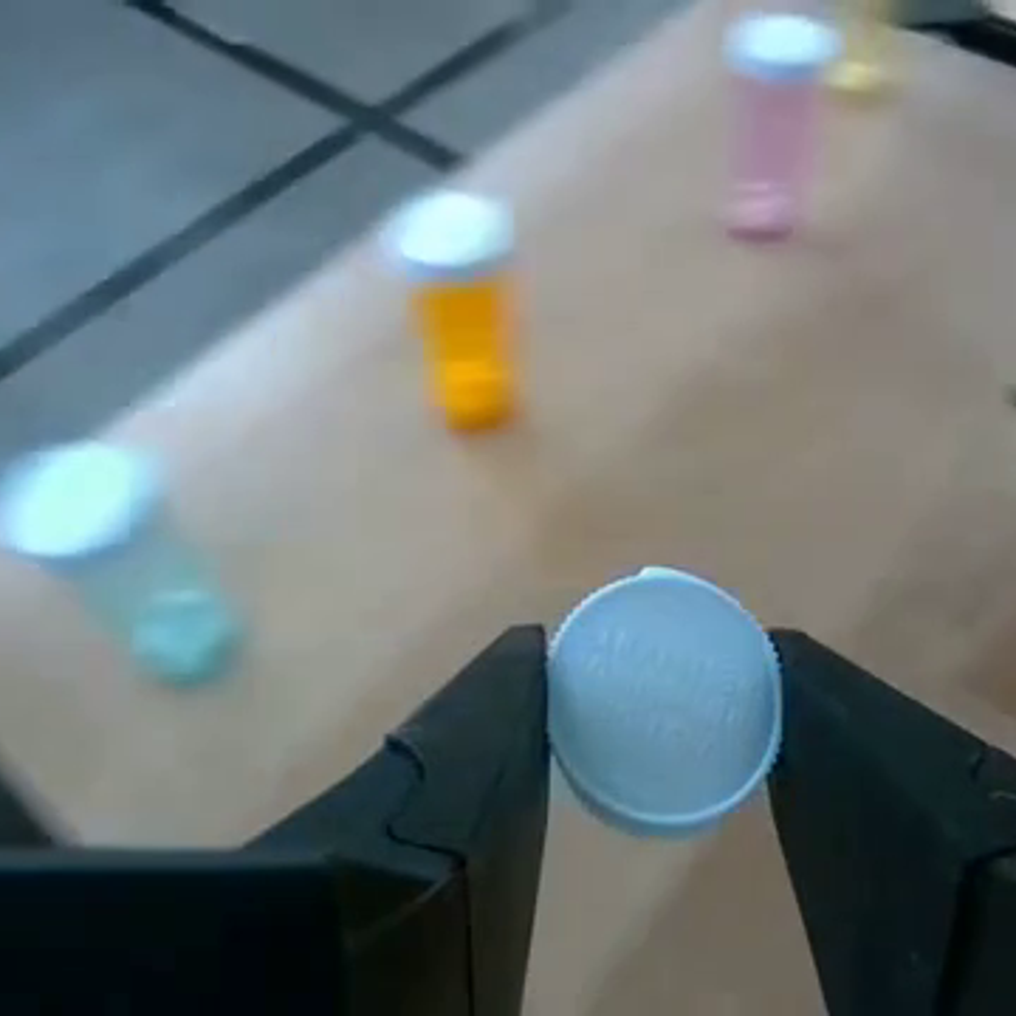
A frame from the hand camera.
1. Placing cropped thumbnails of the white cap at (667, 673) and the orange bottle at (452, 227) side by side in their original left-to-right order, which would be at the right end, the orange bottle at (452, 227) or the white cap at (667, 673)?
the white cap
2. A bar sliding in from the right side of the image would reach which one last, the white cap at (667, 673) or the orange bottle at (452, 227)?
the orange bottle
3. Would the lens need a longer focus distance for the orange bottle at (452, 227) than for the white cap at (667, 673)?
yes
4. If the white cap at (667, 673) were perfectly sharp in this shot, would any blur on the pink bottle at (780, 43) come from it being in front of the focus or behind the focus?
behind the focus
